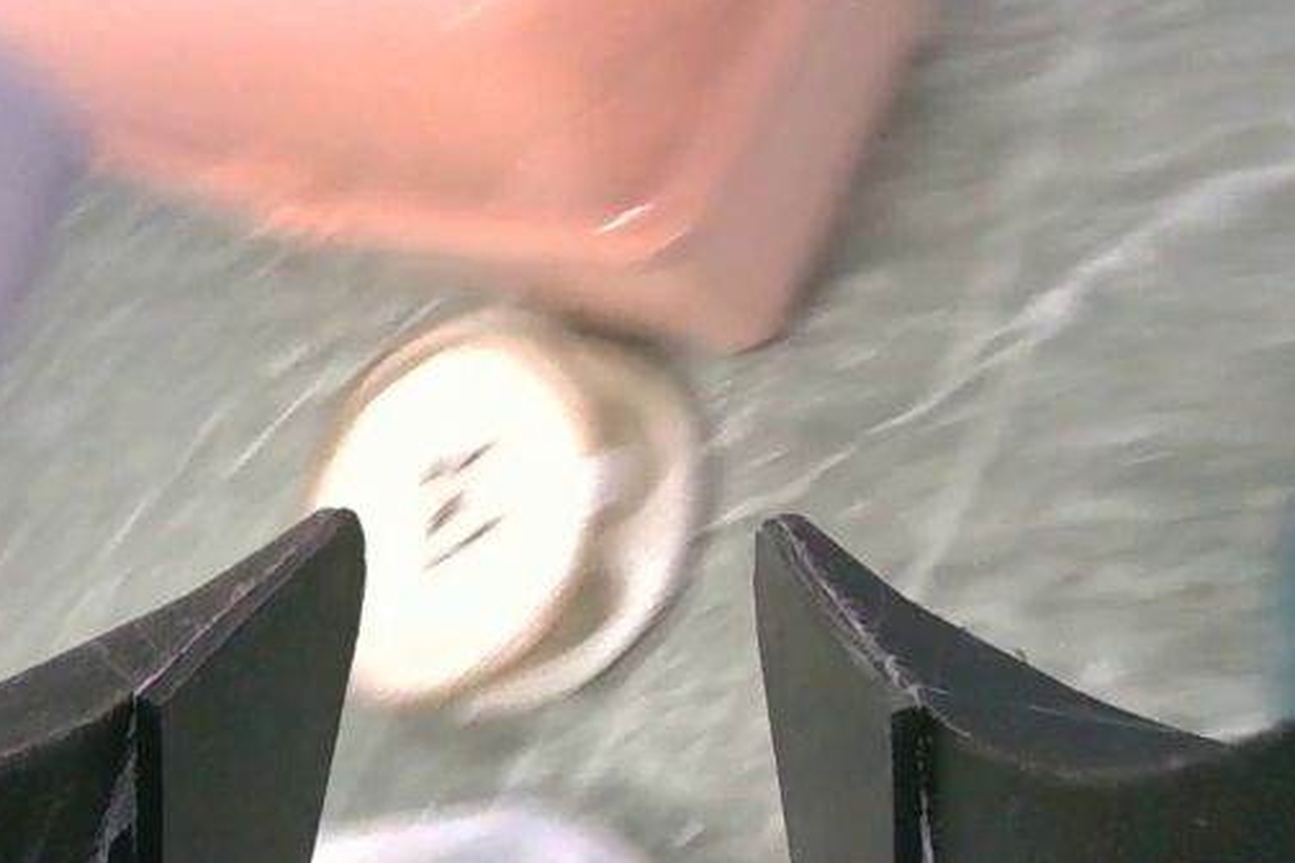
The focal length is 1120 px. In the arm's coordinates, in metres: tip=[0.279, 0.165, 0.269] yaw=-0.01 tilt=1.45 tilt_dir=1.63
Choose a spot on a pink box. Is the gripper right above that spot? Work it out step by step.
Pink box: pixel (540, 80)
Going straight down, the gripper lands at: (1020, 854)
Error right in the image ≈ -0.062 m
Error up in the image ≈ 0.198 m
Image right, in the arm's axes = (cos(yaw), sin(yaw)) = (cos(-0.01), sin(-0.01)) = (1.000, -0.010)
Image up, in the arm's axes = (-sin(yaw), cos(yaw)) = (0.010, 1.000)
Move = error right × image right + error up × image up = -0.062 × (1.000, -0.010) + 0.198 × (0.010, 1.000) = (-0.060, 0.199) m
Goal = tip + move = (0.279, 0.165) + (-0.060, 0.199) = (0.219, 0.364) m
Length of the move = √((-0.060)² + 0.199²) = 0.208 m
Lined up (within 0.02 m)? 0.208 ≥ 0.02, so no
